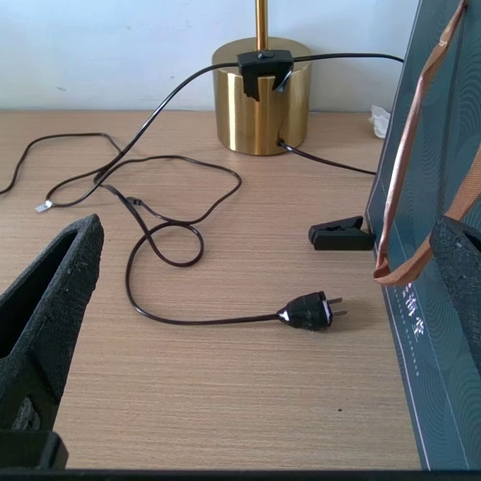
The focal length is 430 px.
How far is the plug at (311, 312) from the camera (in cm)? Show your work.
Actual size ~ 3.2 cm
Opposite edges: (304, 295), (318, 330)
Size in pixels = sqrt((318 - 304)**2 + (330 - 295)**2) = 38 px
Distance from the camera = focal length * actual size / size in pixels = 430 * 3.2 / 38 = 36.2 cm
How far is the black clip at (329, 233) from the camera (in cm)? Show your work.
Actual size ~ 5.9 cm
Opposite edges: (308, 233), (367, 233)
Size in pixels = 367 - 308 = 59 px
Distance from the camera = focal length * actual size / size in pixels = 430 * 5.9 / 59 = 43.0 cm
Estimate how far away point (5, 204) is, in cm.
49.5
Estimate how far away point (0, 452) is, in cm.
5.7
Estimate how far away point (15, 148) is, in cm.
57.5
